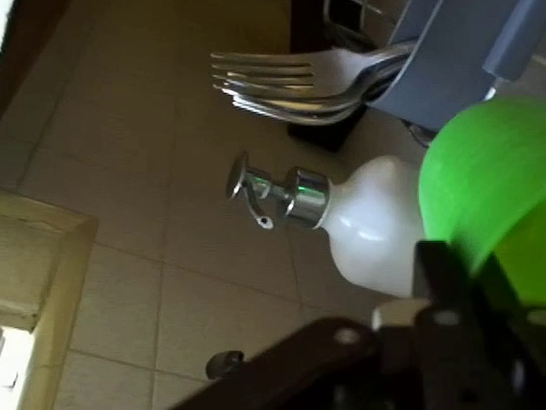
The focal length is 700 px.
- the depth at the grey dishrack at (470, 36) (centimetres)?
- 31.4cm
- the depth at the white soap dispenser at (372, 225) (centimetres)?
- 37.9cm
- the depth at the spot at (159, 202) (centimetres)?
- 59.0cm
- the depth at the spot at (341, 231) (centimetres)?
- 38.9cm
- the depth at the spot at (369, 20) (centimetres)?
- 66.9cm
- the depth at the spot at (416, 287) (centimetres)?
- 15.3cm
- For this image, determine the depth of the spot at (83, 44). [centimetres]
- 80.6cm
